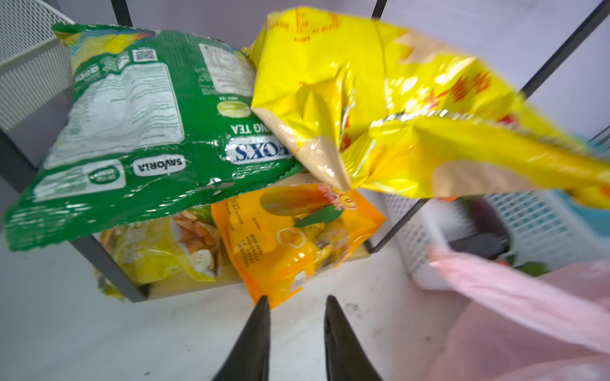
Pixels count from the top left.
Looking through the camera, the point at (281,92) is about 0.122 m away.
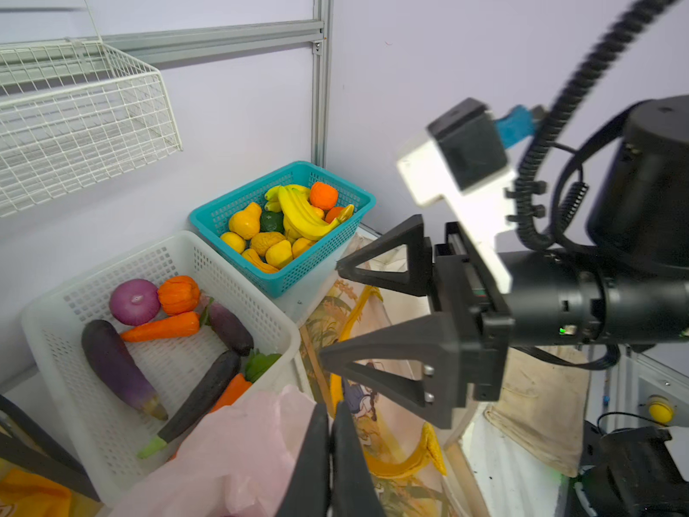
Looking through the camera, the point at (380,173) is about 0.740 m away.
